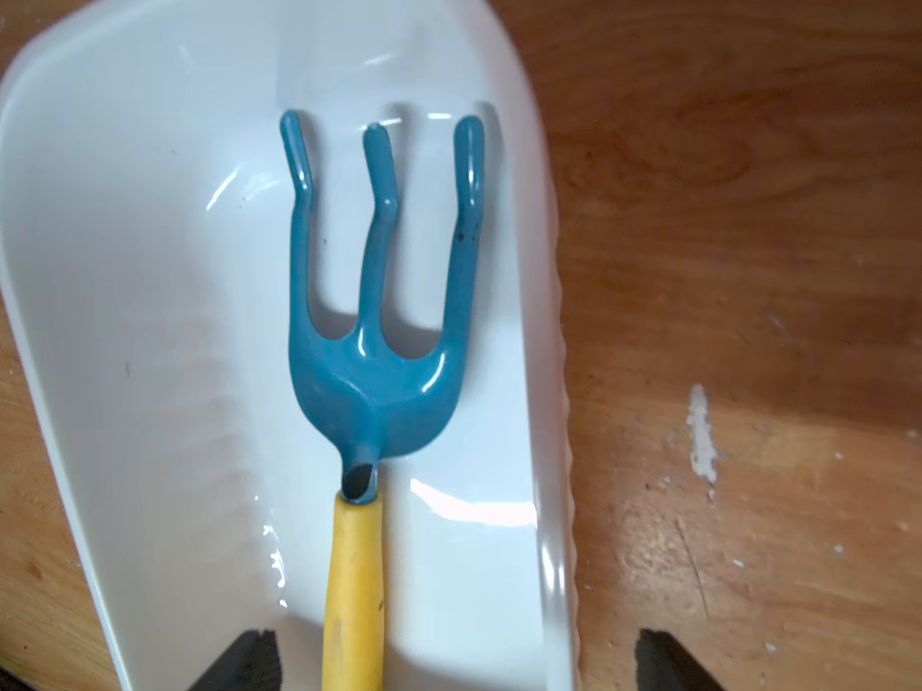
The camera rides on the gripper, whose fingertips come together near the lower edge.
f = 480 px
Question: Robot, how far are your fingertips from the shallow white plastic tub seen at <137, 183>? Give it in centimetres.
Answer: 17.6 centimetres, roughly.

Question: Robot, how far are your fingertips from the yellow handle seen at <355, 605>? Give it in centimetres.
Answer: 9.4 centimetres, roughly.

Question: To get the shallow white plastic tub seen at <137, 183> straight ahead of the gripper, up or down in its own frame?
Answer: The gripper should go up.

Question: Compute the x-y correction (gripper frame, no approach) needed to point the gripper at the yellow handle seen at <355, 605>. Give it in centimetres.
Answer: It's 4.2 centimetres left and 5.7 centimetres down in the gripper's frame.

